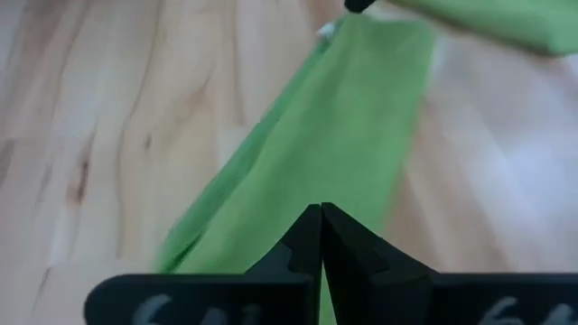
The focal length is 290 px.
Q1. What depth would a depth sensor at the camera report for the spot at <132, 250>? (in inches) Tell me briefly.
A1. About 6.2 in.

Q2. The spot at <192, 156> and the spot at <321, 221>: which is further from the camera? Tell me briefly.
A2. The spot at <192, 156> sits farther back.

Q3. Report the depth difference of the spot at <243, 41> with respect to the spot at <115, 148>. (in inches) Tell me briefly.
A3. 2.8 in.

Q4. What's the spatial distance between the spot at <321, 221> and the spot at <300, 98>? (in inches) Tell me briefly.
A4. It's about 6.0 in.

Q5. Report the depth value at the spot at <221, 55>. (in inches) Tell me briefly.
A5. About 9.8 in from the camera.

